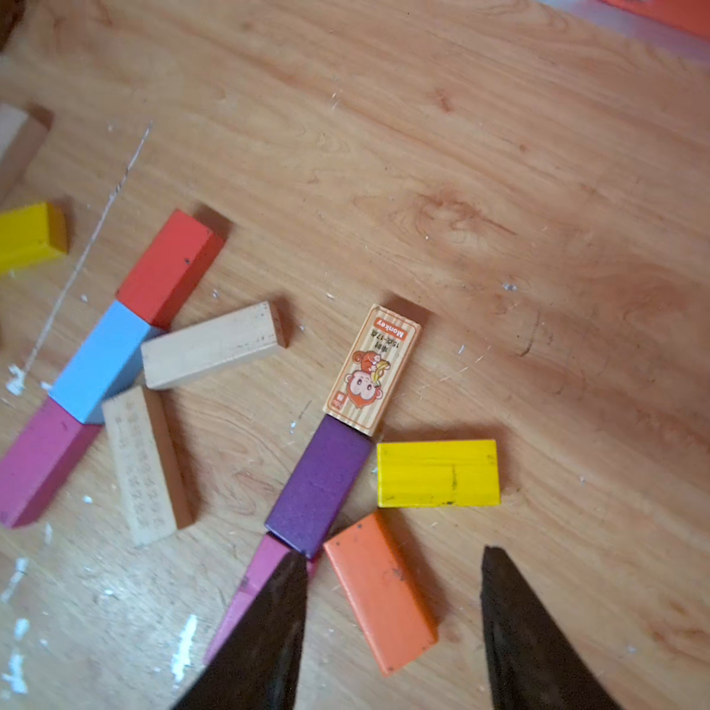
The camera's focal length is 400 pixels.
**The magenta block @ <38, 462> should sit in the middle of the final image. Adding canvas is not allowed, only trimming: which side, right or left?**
right

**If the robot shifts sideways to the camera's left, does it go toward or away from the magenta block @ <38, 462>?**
toward

